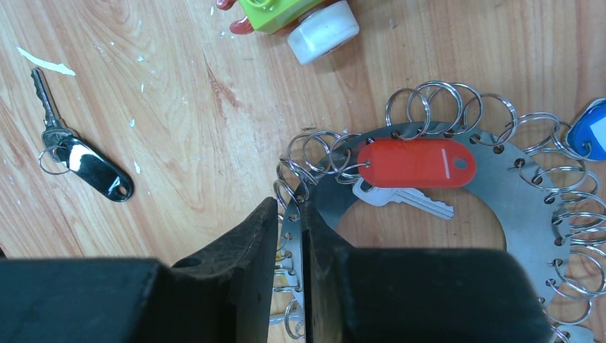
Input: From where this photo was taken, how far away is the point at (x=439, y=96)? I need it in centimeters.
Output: The camera is 13.5 cm from the point at (x=439, y=96).
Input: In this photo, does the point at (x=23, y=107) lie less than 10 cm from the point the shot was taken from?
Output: no
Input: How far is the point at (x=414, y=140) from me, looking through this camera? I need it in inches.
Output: Looks like 5.1 in.
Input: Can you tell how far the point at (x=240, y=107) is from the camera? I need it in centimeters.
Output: It's roughly 15.3 cm from the lens.
